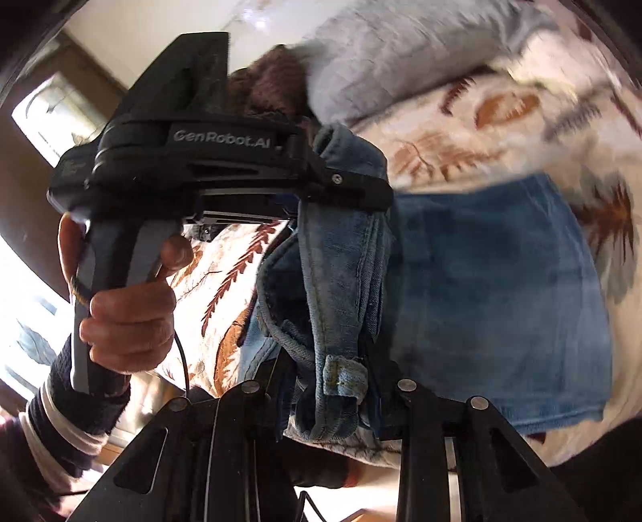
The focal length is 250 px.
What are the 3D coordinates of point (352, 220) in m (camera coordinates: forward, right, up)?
(0.118, 0.013, 0.026)

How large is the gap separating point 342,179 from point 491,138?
277mm

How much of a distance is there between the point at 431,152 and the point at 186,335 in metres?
0.50

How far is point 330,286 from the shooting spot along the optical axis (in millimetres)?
108

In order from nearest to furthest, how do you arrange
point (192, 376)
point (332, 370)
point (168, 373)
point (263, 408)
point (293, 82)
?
point (263, 408), point (332, 370), point (192, 376), point (168, 373), point (293, 82)

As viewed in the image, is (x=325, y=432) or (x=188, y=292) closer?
(x=325, y=432)

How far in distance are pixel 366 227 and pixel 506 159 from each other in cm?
22.7

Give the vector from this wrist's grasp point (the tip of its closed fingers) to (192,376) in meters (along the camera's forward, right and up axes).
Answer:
(0.191, -0.209, -0.123)

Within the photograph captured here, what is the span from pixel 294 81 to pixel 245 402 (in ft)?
2.09

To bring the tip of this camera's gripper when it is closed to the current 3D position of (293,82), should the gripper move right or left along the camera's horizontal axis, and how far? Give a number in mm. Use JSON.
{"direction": "left", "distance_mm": 77}

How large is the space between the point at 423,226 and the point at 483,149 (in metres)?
0.18

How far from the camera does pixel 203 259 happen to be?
19.84 inches

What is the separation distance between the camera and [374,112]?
438 millimetres

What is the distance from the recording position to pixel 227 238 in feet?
1.56

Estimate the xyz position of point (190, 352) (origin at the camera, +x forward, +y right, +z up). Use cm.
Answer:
(35.1, -22.4, -13.0)

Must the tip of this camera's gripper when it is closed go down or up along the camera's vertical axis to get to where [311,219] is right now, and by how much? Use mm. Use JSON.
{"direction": "up", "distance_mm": 61}

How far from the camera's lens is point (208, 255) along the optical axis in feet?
1.64

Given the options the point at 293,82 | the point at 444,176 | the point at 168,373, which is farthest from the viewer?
the point at 293,82

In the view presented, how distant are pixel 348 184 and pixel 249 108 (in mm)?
564

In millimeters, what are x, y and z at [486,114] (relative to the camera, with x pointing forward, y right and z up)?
(261, 249, 247)

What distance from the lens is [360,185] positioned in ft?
0.38

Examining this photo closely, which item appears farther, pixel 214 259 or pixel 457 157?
pixel 214 259

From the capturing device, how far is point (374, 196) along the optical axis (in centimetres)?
11.9

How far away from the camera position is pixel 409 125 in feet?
1.16

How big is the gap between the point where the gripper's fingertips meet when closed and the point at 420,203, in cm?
13.7

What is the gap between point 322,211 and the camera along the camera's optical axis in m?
0.11

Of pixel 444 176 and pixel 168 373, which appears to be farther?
pixel 168 373
